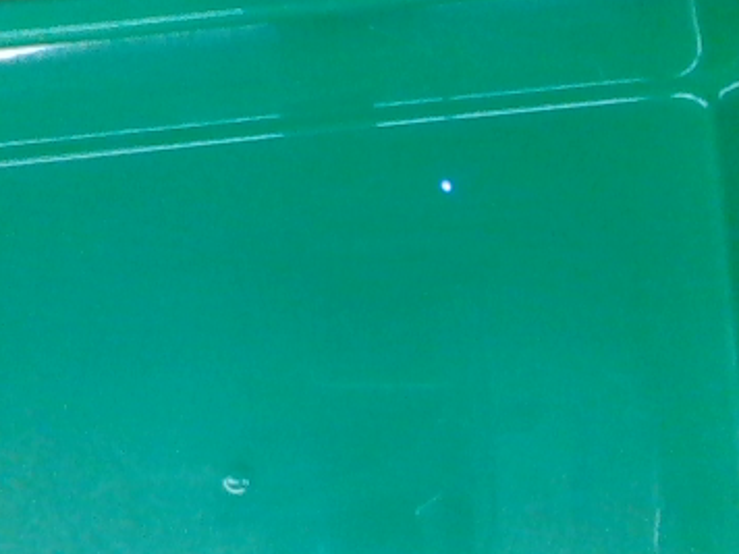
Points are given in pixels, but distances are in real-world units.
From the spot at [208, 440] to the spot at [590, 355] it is 9 cm.
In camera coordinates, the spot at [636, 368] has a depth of 30 cm.
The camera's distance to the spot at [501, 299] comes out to 30 cm.
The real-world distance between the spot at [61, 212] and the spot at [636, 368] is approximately 14 cm.
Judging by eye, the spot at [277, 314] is 30 cm from the camera.
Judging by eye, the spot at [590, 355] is 30 cm from the camera.
